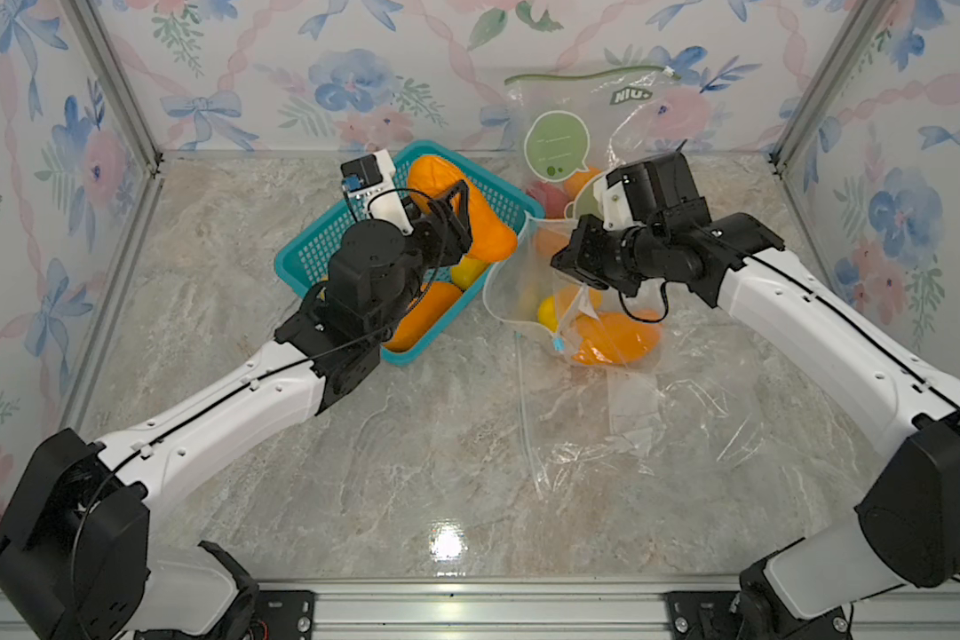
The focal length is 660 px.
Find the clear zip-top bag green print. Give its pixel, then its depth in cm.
(567, 124), 97.5 cm
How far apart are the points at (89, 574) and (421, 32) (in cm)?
86.8
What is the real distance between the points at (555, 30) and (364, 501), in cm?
76.2
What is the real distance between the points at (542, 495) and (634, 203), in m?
0.415
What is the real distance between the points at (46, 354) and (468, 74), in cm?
78.0
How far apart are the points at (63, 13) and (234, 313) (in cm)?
51.9
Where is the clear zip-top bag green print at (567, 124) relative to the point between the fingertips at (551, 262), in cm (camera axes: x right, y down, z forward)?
4.9, -19.5, 13.5
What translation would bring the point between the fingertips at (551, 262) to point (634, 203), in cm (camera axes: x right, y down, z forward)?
5.4, -6.9, -16.3
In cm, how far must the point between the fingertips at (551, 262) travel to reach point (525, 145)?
20.9
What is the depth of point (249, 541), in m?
0.819
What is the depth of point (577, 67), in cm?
112.1
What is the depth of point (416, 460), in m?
0.882
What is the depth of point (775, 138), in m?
1.247
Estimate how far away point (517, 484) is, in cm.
86.4
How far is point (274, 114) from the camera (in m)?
1.198
